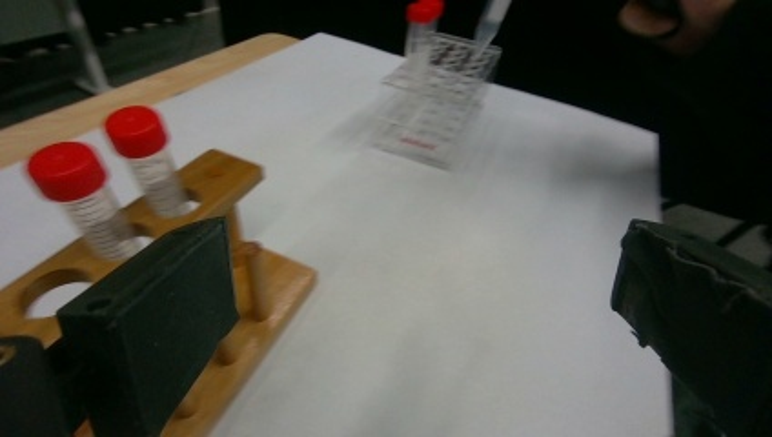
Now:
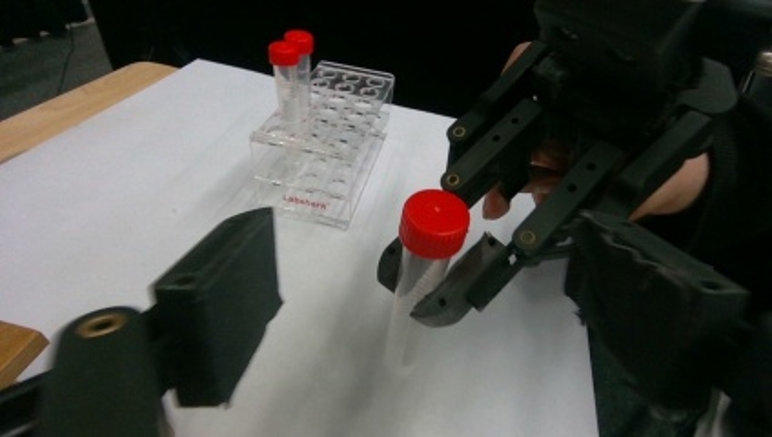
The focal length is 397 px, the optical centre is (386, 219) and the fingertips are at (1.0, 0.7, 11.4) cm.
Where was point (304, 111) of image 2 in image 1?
[425, 67]
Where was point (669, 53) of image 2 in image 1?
out of view
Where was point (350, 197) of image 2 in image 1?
[457, 141]
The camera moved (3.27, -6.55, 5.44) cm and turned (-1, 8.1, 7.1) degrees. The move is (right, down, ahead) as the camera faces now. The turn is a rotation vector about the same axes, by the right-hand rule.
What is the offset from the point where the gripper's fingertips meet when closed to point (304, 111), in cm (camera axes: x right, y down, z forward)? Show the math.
Match in image 1: (425, 67)
Lens distortion: small
Without the rotation = (425, 67) rotated by (1, -8.1, -7.1) degrees = (349, 59)
Parallax in y = 59 - 111 = -52 px
Pixels from centre = 59 - 219 = -160 px
Depth = (focal length × move down - pixels from centre × move ahead) / parallax = (397 × (-6.55) - (-160) × 5.44) / (-52) = (-2600.35 - (-870.4)) / (-52) = -1729.95 / (-52) = 33.3 cm
Right of the camera = (x - centre x) × depth / focal length = (304 - 386) × 33.3 / 397 = -6.9 cm
Down from the camera = (y - centre y) × depth / focal length = (111 - 219) × 33.3 / 397 = -9.1 cm
From the fingertips = (right, down, depth) - fingertips = (-6.9, -9.1, 33.3) - (1.0, 0.7, 11.4) = (-7.9, -9.8, 21.9) cm
If I closed now, would that point be between the fingertips? no
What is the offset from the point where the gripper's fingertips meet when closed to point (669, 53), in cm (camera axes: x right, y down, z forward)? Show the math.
Match in image 1: out of view, so can't triangulate
Depth ≈ 11.8 cm
Right of the camera = (x - centre x) × depth / focal length = (669 - 386) × 11.8 / 397 = 8.4 cm
Down from the camera = (y - centre y) × depth / focal length = (53 - 219) × 11.8 / 397 = -4.9 cm
From the fingertips = (right, down, depth) - fingertips = (8.4, -4.9, 11.8) - (1.0, 0.7, 11.4) = (7.4, -5.6, 0.4) cm
If I closed now, would that point be between the fingertips? no
